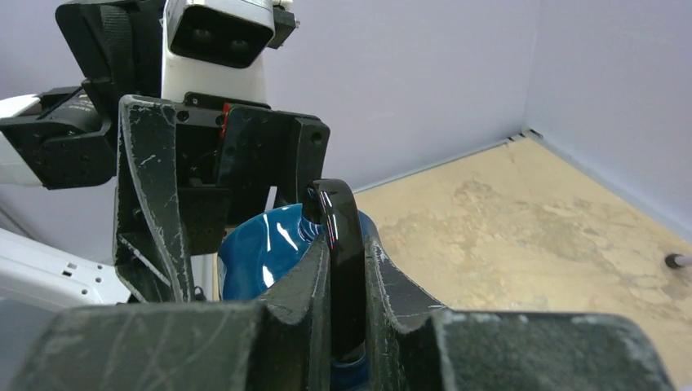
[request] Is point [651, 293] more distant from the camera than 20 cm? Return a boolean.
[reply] true
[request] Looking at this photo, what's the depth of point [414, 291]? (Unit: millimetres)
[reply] 88 mm
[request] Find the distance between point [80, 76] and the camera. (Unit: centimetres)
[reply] 51.7 cm
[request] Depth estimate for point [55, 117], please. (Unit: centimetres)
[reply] 24.0 cm
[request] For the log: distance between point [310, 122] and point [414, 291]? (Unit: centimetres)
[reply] 14.8 cm
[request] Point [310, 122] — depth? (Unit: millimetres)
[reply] 213 mm
